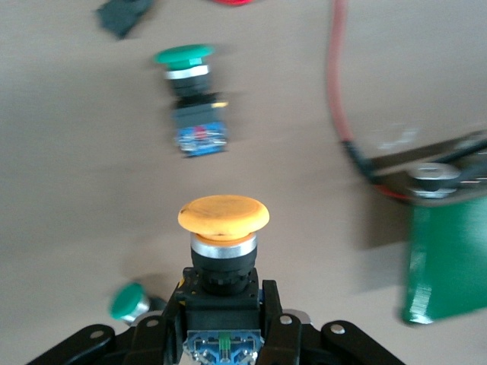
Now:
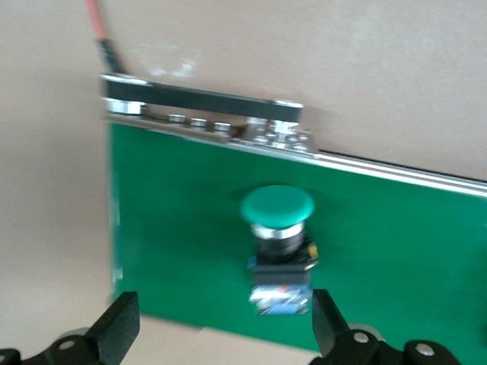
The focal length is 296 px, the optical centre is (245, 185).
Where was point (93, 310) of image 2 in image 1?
hidden
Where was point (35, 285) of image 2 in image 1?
hidden
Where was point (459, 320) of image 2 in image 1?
out of view
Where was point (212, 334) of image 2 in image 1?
hidden
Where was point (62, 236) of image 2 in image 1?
[303, 296]
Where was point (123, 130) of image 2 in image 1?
[438, 209]
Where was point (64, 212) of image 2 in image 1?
[304, 279]
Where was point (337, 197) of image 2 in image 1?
out of view
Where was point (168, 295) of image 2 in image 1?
[459, 302]
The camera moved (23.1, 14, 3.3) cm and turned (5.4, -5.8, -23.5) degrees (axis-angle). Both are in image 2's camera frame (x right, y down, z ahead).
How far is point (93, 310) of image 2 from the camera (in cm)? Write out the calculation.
Same point in image 1: hidden, so can't triangulate
Estimated depth ≈ 34.3 cm
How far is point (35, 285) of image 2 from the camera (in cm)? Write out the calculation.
Same point in image 1: hidden, so can't triangulate
Estimated depth ≈ 33.9 cm
